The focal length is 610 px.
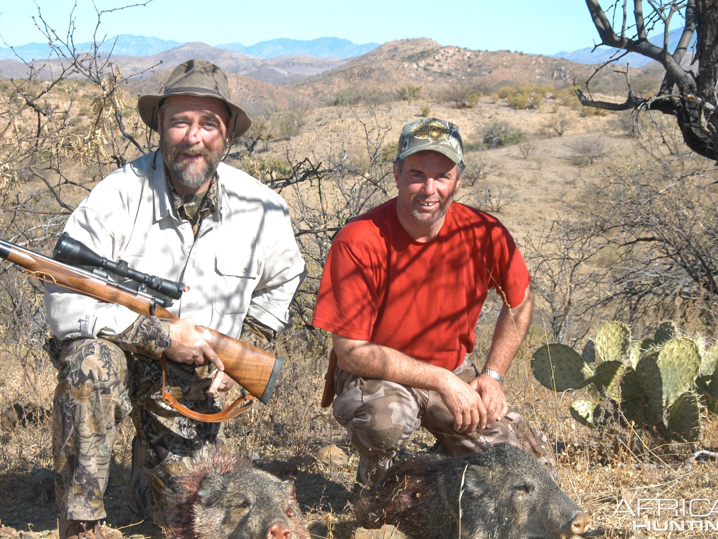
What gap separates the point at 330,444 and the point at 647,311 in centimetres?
508

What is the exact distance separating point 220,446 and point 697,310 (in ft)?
16.9

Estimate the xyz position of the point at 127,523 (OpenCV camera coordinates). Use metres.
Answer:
(-1.29, 1.41, 3.40)

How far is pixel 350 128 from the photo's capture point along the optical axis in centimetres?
2201

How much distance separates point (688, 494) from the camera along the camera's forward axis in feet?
10.3

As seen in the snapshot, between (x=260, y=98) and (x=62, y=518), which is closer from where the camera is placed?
(x=62, y=518)

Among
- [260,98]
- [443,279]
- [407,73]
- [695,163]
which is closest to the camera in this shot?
[443,279]

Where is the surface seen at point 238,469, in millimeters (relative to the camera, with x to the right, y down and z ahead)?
(-524, 870, 2639)

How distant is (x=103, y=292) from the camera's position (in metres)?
2.98

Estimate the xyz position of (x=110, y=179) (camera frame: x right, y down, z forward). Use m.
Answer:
(-1.37, -0.50, 3.35)

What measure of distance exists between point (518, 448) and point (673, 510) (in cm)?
100

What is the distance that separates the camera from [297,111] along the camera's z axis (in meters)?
24.8

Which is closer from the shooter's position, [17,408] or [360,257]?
[360,257]

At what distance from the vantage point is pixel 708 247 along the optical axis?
6567mm

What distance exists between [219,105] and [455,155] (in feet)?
4.56

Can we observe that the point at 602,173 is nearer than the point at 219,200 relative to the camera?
No

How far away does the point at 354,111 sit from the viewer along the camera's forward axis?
7.39 metres

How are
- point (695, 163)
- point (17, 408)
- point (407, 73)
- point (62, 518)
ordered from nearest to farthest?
point (62, 518) < point (17, 408) < point (695, 163) < point (407, 73)

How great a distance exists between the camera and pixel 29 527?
330cm

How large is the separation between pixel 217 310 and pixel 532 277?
4.94 metres

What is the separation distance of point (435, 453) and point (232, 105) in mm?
2341

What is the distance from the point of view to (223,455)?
2.75 meters

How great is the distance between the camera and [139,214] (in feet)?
11.0
